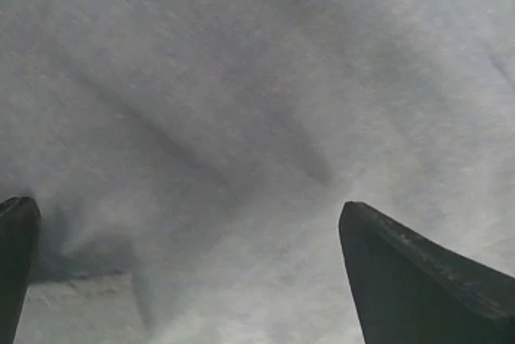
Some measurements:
Relative to the gripper, the grey cloth seen at (267, 6) is on the right.
